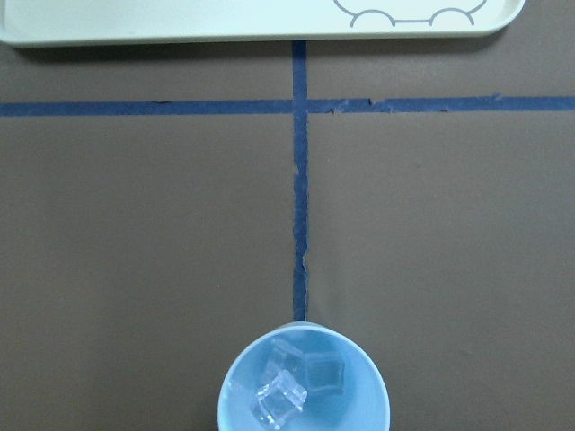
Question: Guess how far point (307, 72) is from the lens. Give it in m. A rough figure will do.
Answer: It's roughly 0.29 m from the lens.

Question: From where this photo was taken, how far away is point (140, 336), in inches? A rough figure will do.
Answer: Approximately 11 in.

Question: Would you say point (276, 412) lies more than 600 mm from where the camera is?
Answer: No.

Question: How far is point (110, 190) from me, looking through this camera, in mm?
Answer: 283 mm from the camera.

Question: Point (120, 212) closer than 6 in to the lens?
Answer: No.

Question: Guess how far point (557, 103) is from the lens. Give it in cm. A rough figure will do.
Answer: The depth is 28 cm.

